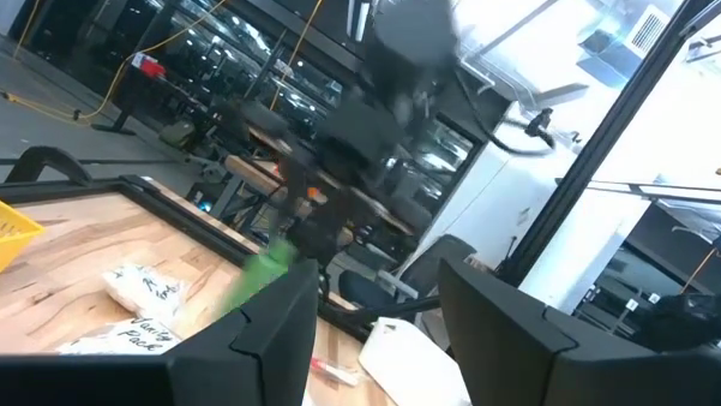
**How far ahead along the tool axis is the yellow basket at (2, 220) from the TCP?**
roughly 24.5 centimetres

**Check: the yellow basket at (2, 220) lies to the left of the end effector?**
yes

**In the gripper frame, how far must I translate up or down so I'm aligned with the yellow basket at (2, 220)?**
down: 8.4 centimetres

